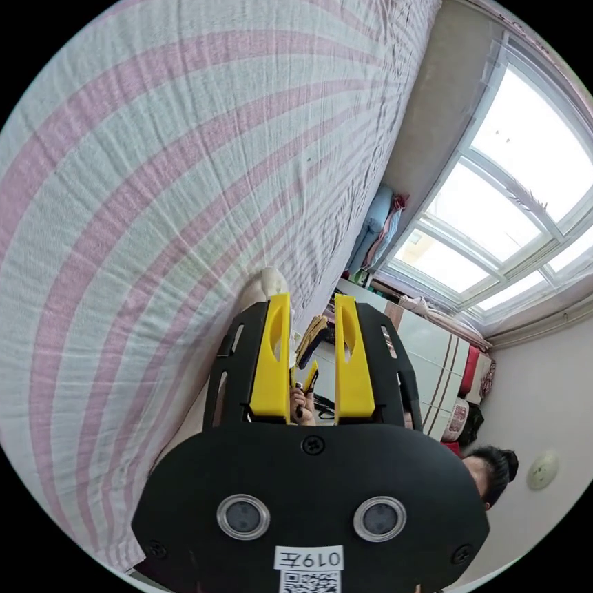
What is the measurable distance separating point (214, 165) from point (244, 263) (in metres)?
0.079

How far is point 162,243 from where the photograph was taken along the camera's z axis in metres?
0.069

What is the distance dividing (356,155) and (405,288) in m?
2.316

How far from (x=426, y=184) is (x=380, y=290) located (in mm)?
1453

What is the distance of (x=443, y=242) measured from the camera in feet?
4.975

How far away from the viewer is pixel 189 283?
9.8 centimetres

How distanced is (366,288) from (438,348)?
1139mm

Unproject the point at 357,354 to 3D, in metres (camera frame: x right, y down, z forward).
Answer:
(0.027, 0.025, 0.080)

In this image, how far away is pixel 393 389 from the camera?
0.065 m

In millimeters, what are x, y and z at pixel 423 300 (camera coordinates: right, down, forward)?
(1533, 53, 2040)

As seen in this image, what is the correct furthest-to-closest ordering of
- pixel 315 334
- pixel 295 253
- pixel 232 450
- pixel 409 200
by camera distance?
1. pixel 409 200
2. pixel 315 334
3. pixel 295 253
4. pixel 232 450

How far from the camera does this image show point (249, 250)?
137 mm

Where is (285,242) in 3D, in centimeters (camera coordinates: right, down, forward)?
(-1.2, -5.5, 19.3)

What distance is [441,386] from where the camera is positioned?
165.0cm

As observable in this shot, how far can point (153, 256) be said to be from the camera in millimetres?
68

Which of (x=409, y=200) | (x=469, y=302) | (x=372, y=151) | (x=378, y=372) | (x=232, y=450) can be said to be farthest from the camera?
(x=469, y=302)

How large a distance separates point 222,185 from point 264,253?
83mm

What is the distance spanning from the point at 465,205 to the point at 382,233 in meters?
0.897

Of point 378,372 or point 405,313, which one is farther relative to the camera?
point 405,313

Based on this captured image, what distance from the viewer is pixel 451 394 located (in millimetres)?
1600

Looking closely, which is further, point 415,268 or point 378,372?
point 415,268

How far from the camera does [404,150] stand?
87.8 centimetres

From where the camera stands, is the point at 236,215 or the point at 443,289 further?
the point at 443,289
